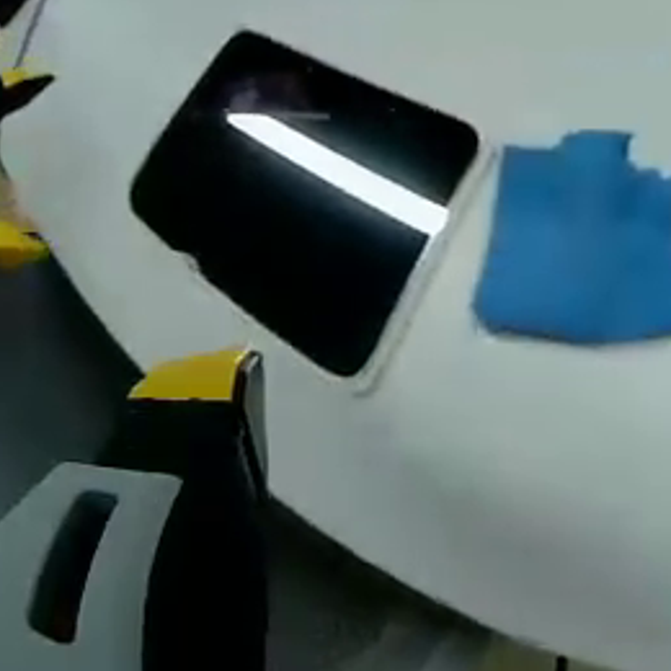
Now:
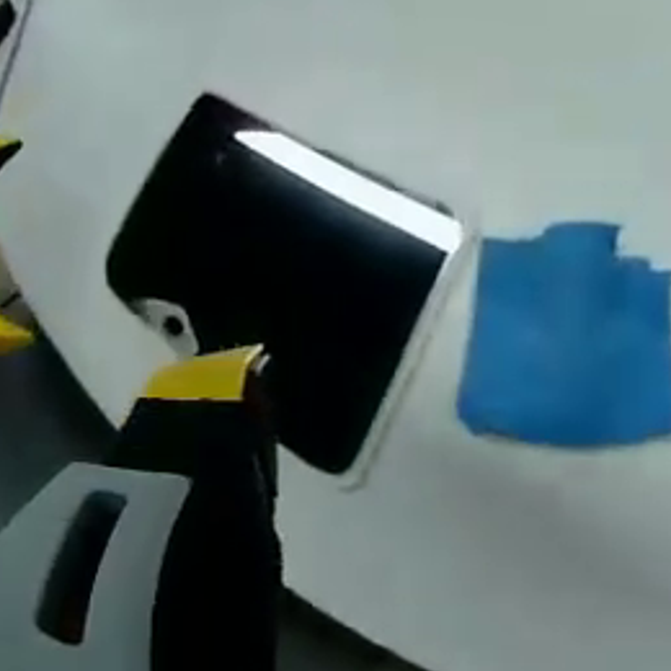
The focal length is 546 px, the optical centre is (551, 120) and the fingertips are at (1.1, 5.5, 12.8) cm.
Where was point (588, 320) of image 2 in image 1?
[602, 222]
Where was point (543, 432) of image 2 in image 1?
[557, 329]
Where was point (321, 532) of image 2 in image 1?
[328, 445]
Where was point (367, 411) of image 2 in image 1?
[380, 317]
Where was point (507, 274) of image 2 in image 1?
[526, 180]
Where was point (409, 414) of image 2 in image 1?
[424, 318]
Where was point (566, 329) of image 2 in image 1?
[581, 230]
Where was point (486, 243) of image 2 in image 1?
[507, 152]
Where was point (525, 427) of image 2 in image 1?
[540, 324]
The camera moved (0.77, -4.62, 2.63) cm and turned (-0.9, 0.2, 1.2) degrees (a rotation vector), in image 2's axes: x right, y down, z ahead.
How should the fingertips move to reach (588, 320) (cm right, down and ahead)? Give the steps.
Match in image 1: (602, 222)
Lens distortion: too large to triangulate
Estimated depth ~ 23.2 cm
Right of the camera ~ 1.7 cm
Down from the camera ~ 9.0 cm
Offset = (right, down, depth) - fingertips = (1.7, 9.0, 23.2) - (1.1, 5.5, 12.8) = (0.6, 3.5, 10.4) cm
Between the fingers? no
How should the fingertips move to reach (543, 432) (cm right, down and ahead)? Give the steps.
Match in image 1: (557, 329)
Lens distortion: too large to triangulate
Estimated depth ~ 21.3 cm
Right of the camera ~ -0.4 cm
Down from the camera ~ 13.8 cm
Offset = (right, down, depth) - fingertips = (-0.4, 13.8, 21.3) - (1.1, 5.5, 12.8) = (-1.5, 8.3, 8.5) cm
Between the fingers? no
